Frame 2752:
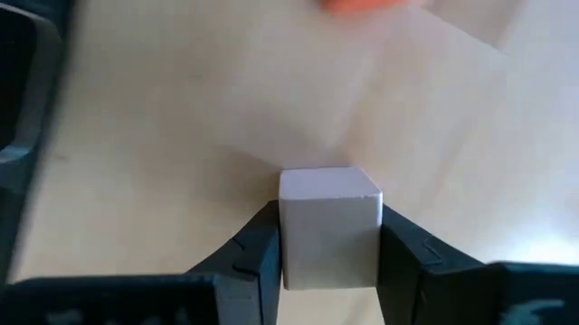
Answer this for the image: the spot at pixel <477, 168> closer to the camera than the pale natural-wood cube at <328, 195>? no
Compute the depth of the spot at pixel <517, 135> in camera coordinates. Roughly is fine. I'd estimate 11 centimetres.
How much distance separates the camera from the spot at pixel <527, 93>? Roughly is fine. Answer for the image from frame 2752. Estimated at 11 centimetres.
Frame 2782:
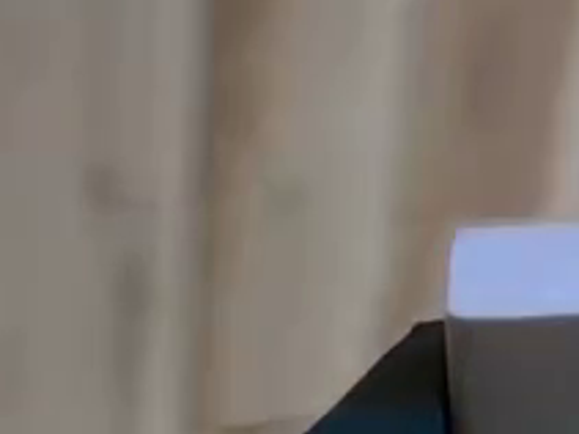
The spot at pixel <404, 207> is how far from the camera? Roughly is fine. Estimated at 21 centimetres.
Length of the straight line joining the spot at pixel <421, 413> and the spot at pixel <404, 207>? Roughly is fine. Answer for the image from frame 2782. About 13 centimetres, straight-line.
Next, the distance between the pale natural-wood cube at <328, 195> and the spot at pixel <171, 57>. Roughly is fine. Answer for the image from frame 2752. The distance is about 7 centimetres.
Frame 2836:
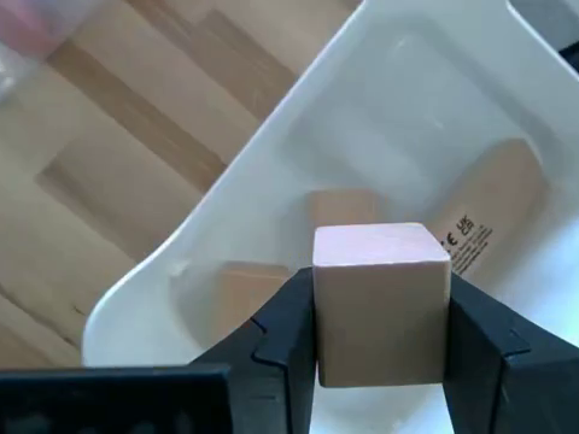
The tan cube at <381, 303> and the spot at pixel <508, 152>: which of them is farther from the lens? That's the spot at pixel <508, 152>.
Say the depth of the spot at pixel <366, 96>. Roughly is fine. Somewhere near 19 centimetres.
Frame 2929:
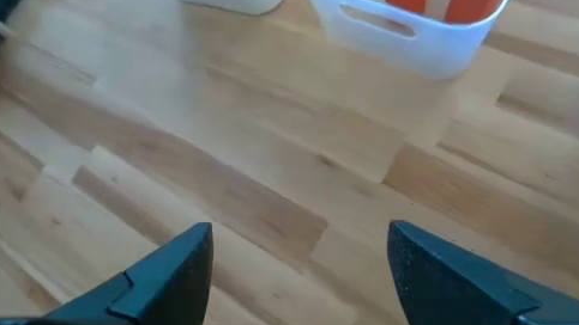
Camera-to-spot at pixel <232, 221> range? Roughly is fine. Looks like 31 centimetres.
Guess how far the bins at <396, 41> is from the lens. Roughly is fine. Close to 29 centimetres.
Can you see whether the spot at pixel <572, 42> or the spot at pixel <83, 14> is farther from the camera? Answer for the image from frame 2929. The farther one is the spot at pixel <83, 14>.
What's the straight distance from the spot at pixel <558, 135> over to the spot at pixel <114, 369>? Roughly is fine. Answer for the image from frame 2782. About 11 centimetres.
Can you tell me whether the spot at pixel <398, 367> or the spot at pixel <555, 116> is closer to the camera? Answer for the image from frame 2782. The spot at pixel <398, 367> is nearer.
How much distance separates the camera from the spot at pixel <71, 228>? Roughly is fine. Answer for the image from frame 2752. It's about 10 centimetres away.
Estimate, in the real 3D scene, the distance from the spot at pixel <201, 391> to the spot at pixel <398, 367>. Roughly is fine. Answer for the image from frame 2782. The distance is about 12 centimetres.
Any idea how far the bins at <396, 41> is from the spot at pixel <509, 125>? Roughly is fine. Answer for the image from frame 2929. Just about 10 centimetres.
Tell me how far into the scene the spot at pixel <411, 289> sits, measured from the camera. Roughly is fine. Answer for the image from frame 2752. It's about 7 centimetres away.
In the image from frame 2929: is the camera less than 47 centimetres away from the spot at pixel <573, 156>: yes
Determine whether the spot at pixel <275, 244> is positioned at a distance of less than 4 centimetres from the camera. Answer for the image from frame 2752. no
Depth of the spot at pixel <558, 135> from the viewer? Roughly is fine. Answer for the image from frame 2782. Looks like 21 centimetres.
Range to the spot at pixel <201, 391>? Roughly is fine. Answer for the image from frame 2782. 21 centimetres or so.
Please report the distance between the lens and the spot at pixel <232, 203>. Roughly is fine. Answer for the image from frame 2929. 32 centimetres or so.
